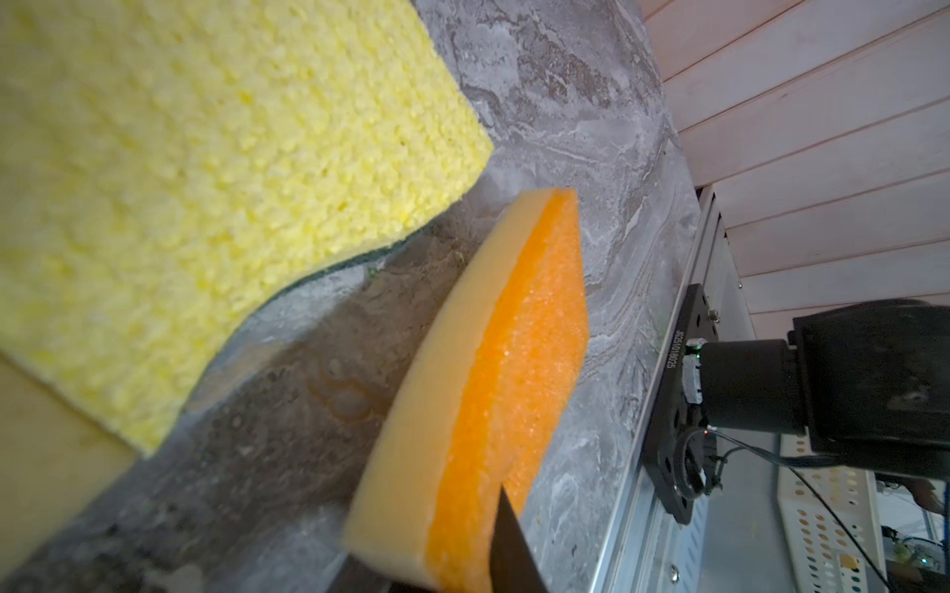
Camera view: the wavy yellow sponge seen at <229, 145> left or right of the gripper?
Hmm, left.
